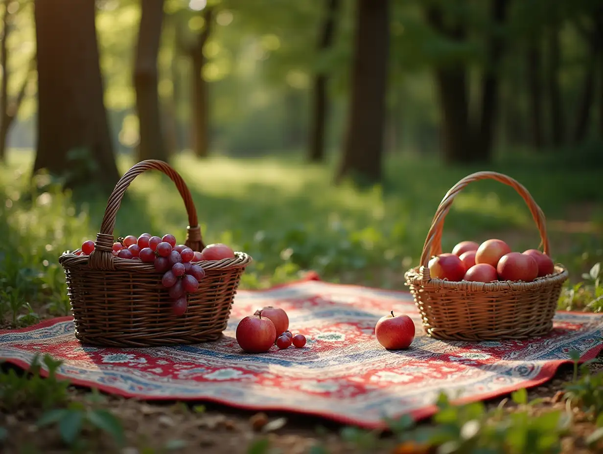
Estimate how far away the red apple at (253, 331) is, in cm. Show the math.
Opposite edges: (235, 334), (275, 334)
Real span ~ 22.2 cm
Span in pixels = 275 - 235 = 40 px
Focal length ~ 610 px
Depth = focal length * real span / span in pixels = 610 * 22.2 / 40 = 338.6 cm
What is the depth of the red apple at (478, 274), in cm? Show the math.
Opposite edges: (464, 275), (497, 278)
Real span ~ 19.8 cm
Span in pixels = sqrt((497 - 464)**2 + (278 - 275)**2) = 33 px
Depth = focal length * real span / span in pixels = 610 * 19.8 / 33 = 366.0 cm
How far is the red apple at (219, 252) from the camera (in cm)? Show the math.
Opposite edges: (201, 253), (233, 250)
Real span ~ 19.5 cm
Span in pixels = sqrt((233 - 201)**2 + (253 - 250)**2) = 32 px
Depth = focal length * real span / span in pixels = 610 * 19.5 / 32 = 371.7 cm
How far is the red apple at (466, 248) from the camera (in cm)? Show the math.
Opposite edges: (451, 252), (478, 243)
Real span ~ 19.1 cm
Span in pixels = sqrt((478 - 451)**2 + (252 - 243)**2) = 28 px
Depth = focal length * real span / span in pixels = 610 * 19.1 / 28 = 416.1 cm
